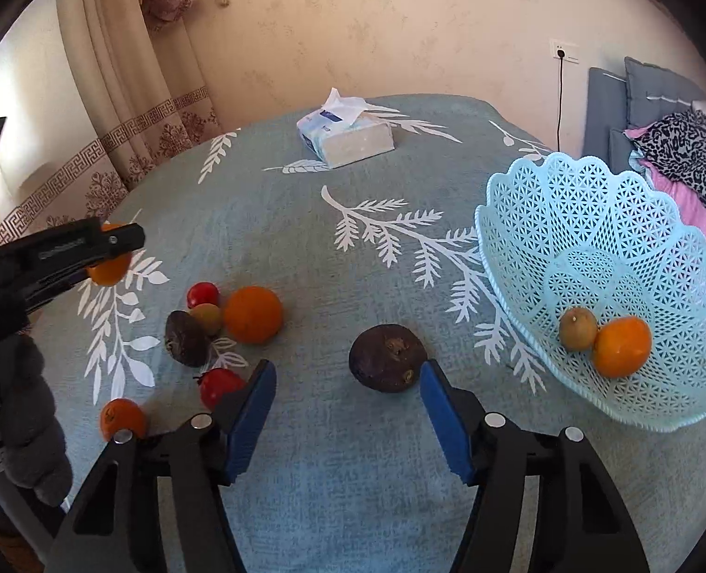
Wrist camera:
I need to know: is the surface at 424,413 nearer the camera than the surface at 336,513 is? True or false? False.
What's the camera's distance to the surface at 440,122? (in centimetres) 37.9cm.
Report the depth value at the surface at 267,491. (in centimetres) 11.6cm.
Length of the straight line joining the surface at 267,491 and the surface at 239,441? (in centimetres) 7.6cm.
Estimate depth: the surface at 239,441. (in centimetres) 7.1cm.
